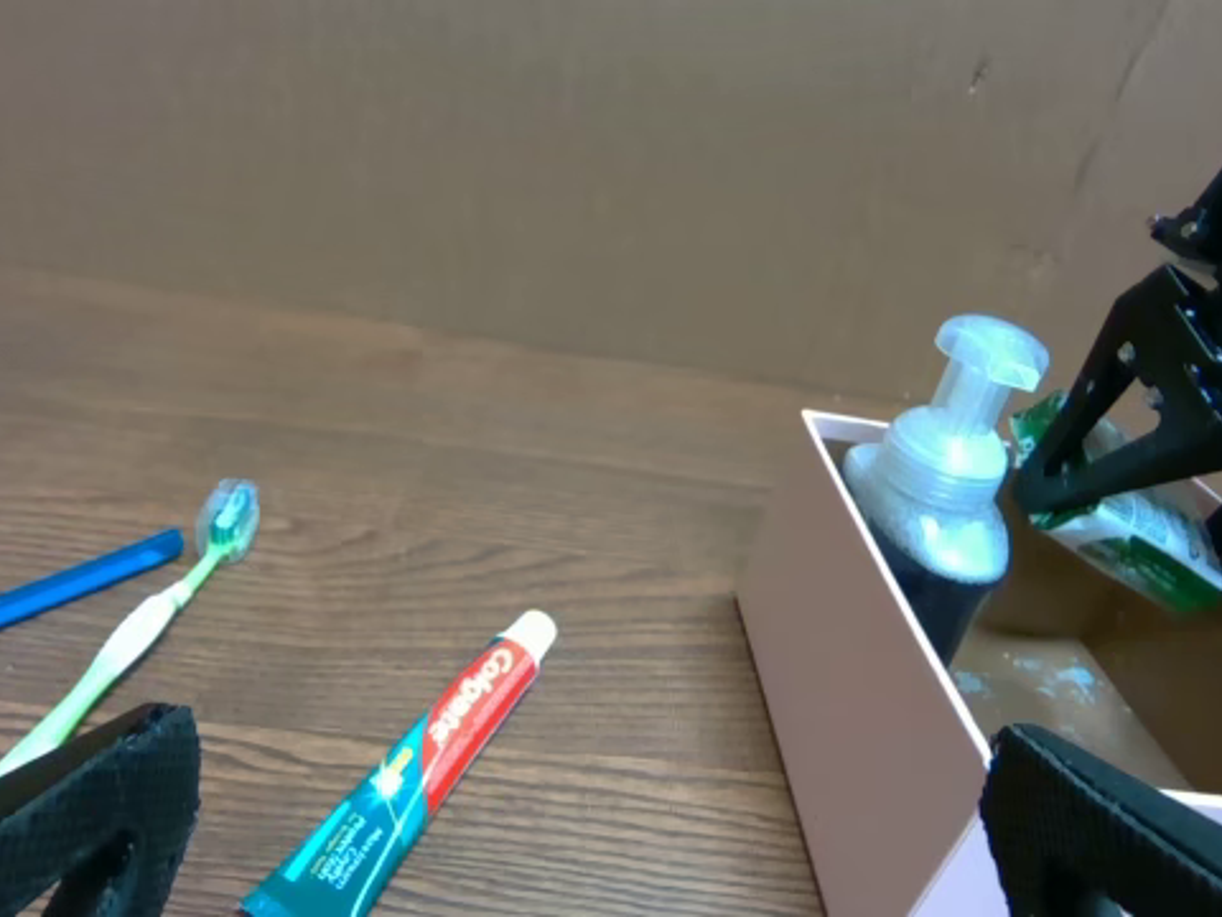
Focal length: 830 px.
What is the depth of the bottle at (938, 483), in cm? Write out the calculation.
Real span ~ 5.1 cm
Opposite edges: (843, 465), (995, 495)
Span in the image = sqrt((995 - 843)**2 + (495 - 465)**2) = 155 px
Distance from the camera = focal length * real span / span in the image = 830 * 5.1 / 155 = 27.3 cm
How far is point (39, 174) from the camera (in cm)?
53.0
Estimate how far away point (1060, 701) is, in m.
0.371
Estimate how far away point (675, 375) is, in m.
0.612
